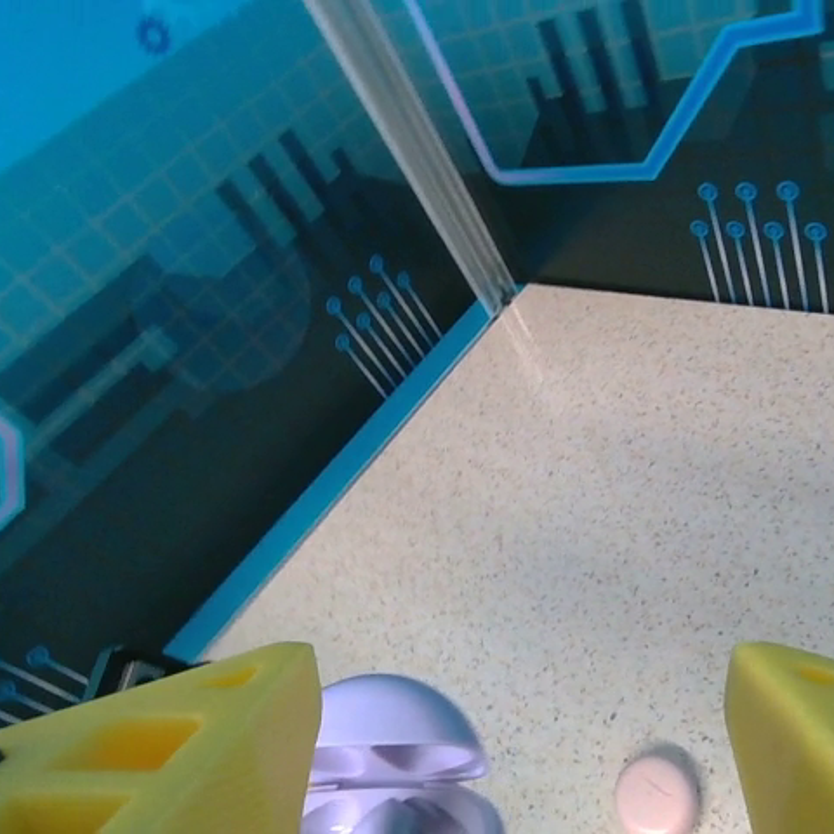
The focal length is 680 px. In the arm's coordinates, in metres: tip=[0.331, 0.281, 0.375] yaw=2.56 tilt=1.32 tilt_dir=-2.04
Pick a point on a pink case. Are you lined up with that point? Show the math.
Pink case: at (657, 793)
Going straight down, the gripper lands: below the image
Offset right in the image ≈ -0.060 m
Offset up in the image ≈ 0.103 m
Image right, in the arm's axes = (cos(yaw), sin(yaw)) = (cos(2.56), sin(2.56)) = (-0.836, 0.549)
Image up, in the arm's axes = (-sin(yaw), cos(yaw)) = (-0.549, -0.836)
Move = offset right × image right + offset up × image up = -0.060 × (-0.836, 0.549) + 0.103 × (-0.549, -0.836) = (-0.006, -0.119) m
Goal = tip + move = (0.331, 0.281) + (-0.006, -0.119) = (0.325, 0.162) m
Length of the move = √((-0.006)² + (-0.119)²) = 0.119 m
Lined up (within 0.02 m)? 0.119 ≥ 0.02, so no
